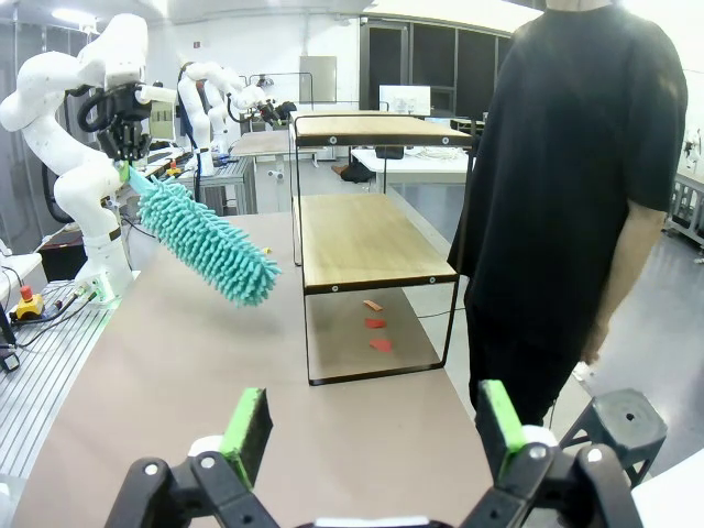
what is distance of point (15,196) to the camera Maybe 125 in.
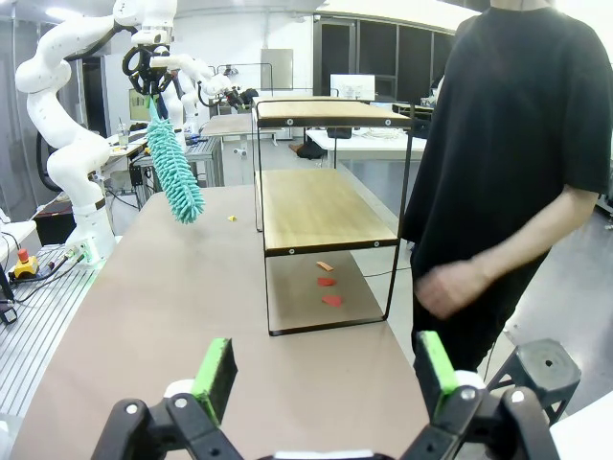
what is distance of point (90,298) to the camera Maybe 26 in.
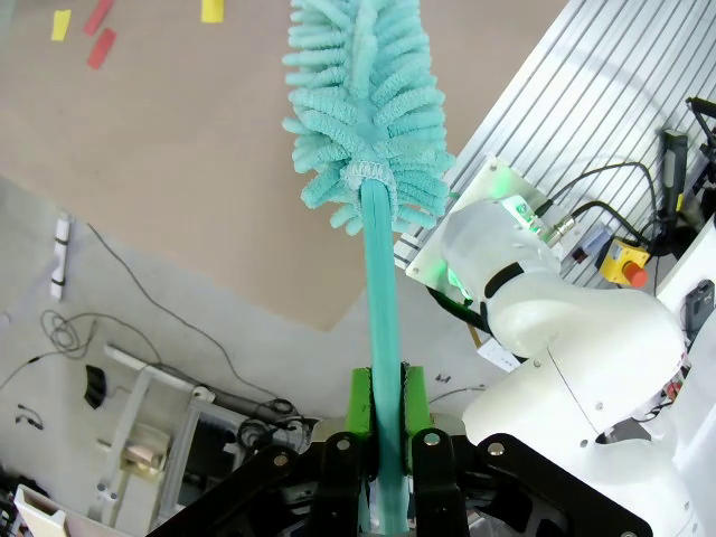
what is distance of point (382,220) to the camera Maybe 5 in.
